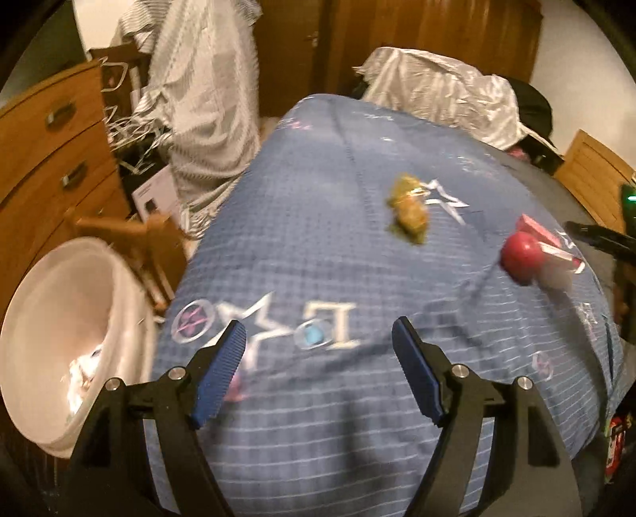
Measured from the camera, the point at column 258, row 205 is 290 mm away.
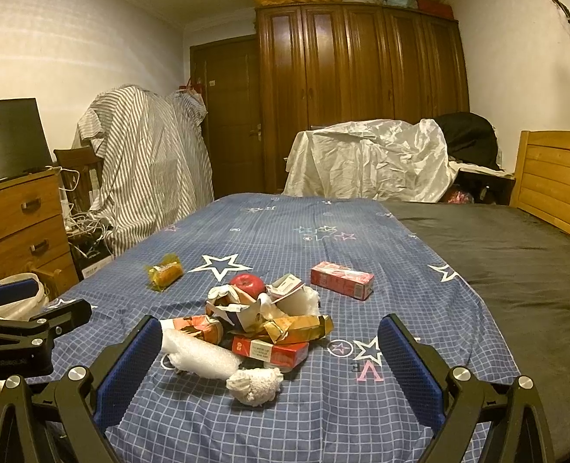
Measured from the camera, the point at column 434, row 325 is 387 mm away.
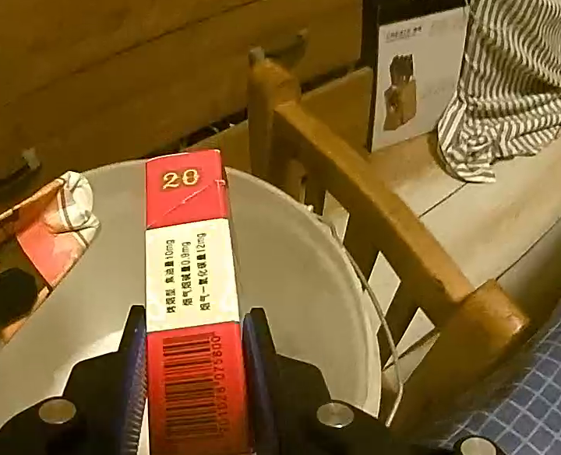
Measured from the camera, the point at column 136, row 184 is 272 mm away.
